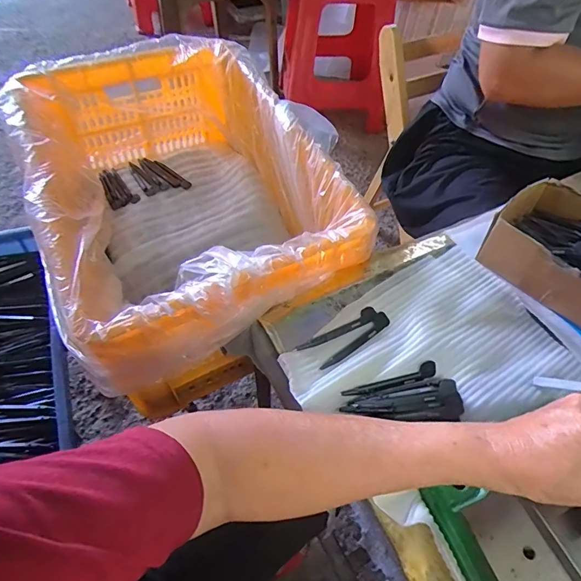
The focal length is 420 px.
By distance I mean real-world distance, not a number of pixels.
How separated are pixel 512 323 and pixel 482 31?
410 millimetres

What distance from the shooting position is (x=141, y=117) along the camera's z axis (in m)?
0.710

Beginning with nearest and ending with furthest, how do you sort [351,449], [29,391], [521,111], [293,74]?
[351,449]
[29,391]
[521,111]
[293,74]

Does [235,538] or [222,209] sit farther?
[222,209]

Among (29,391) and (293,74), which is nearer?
(29,391)

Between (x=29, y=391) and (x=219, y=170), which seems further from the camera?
(x=219, y=170)

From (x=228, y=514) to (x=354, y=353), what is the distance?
195 mm

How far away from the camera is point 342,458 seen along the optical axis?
27.9 centimetres

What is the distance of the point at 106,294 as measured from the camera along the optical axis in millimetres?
515

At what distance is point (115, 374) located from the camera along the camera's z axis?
44.5cm

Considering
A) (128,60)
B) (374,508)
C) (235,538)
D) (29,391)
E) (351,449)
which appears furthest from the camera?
(128,60)

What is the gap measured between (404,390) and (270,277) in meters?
0.178

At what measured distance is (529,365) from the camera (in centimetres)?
42.4

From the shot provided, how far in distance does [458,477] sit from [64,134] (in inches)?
23.49

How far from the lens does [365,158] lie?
138.1 centimetres

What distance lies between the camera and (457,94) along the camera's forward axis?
2.467 feet

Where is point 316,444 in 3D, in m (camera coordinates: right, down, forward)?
(0.017, 0.102, 0.281)

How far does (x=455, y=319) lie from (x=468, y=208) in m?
0.318

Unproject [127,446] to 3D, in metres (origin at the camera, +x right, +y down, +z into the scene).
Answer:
(-0.097, 0.093, 0.252)

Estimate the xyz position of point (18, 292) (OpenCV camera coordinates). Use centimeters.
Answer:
(-42.1, 0.3, 65.8)

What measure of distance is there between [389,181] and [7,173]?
1.008 meters

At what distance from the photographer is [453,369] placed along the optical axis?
1.381 feet

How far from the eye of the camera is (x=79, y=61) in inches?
22.24
